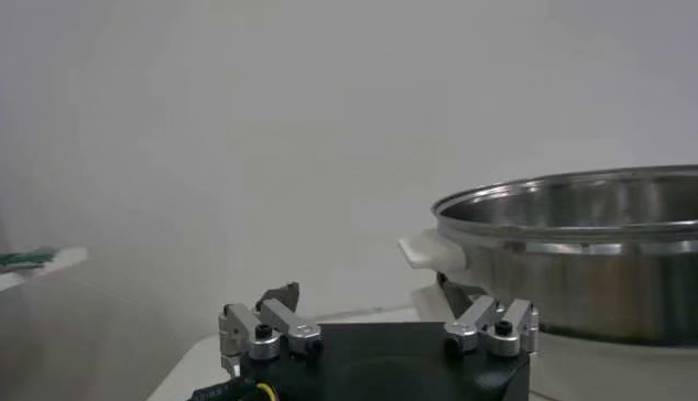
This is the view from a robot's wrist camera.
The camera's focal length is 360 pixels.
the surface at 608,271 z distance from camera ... 0.22 metres.
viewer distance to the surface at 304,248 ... 0.65 metres.
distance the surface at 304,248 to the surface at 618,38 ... 0.64 metres.
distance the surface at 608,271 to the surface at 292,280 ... 0.53 metres.
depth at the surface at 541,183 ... 0.46 metres.
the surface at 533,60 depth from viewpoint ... 0.61 metres.
